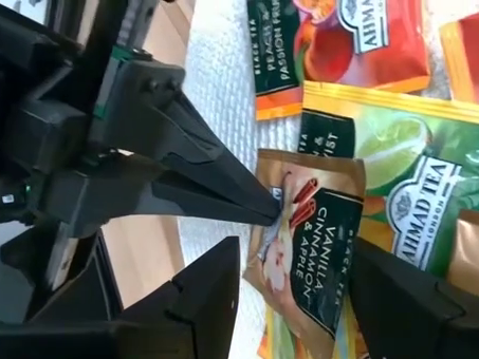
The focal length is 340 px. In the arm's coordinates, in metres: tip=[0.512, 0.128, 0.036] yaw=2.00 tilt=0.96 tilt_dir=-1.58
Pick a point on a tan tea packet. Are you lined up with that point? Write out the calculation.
Tan tea packet: at (302, 247)
Spot straight below the gripper: (333, 245)
Gap right in the picture: about -0.015 m
Gap up in the picture: about -0.003 m
Picture right, in the arm's axes = (cos(yaw), sin(yaw)) = (cos(2.00), sin(2.00)) = (-0.416, 0.909)
Picture up, in the arm's axes = (-sin(yaw), cos(yaw)) = (-0.909, -0.416)
Move = gap right * picture right + gap up * picture up = -0.015 * (-0.416, 0.909) + (-0.003) * (-0.909, -0.416) = (0.009, -0.012) m
Target = tip + move = (0.512, 0.128) + (0.009, -0.012) = (0.521, 0.116) m
Distance to move = sqrt(0.009^2 + (-0.012)^2) = 0.015 m
Lined up (within 0.02 m)? 0.015 < 0.02, so yes
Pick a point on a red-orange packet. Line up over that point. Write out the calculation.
Red-orange packet: at (349, 42)
Spot straight below the gripper: (333, 245)
Gap right in the picture: about 0.003 m
Gap up in the picture: about 0.071 m
Picture right, in the arm's axes = (cos(yaw), sin(yaw)) = (cos(2.00), sin(2.00)) = (-0.416, 0.909)
Picture up, in the arm's axes = (-sin(yaw), cos(yaw)) = (-0.909, -0.416)
Move = gap right * picture right + gap up * picture up = 0.003 * (-0.416, 0.909) + 0.071 * (-0.909, -0.416) = (-0.066, -0.027) m
Target = tip + move = (0.512, 0.128) + (-0.066, -0.027) = (0.446, 0.101) m
Distance to move = sqrt((-0.066)^2 + (-0.027)^2) = 0.071 m
Lined up before the move (within 0.02 m)? 0.071 >= 0.02, so no
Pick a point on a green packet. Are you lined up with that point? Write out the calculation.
Green packet: at (436, 147)
Spot straight below the gripper: (333, 245)
Gap right in the picture: about 0.032 m
Gap up in the picture: about 0.032 m
Picture right, in the arm's axes = (cos(yaw), sin(yaw)) = (cos(2.00), sin(2.00)) = (-0.416, 0.909)
Picture up, in the arm's axes = (-sin(yaw), cos(yaw)) = (-0.909, -0.416)
Move = gap right * picture right + gap up * picture up = 0.032 * (-0.416, 0.909) + 0.032 * (-0.909, -0.416) = (-0.042, 0.016) m
Target = tip + move = (0.512, 0.128) + (-0.042, 0.016) = (0.470, 0.144) m
Distance to move = sqrt((-0.042)^2 + 0.016^2) = 0.045 m
Lined up (within 0.02 m)? 0.045 >= 0.02, so no
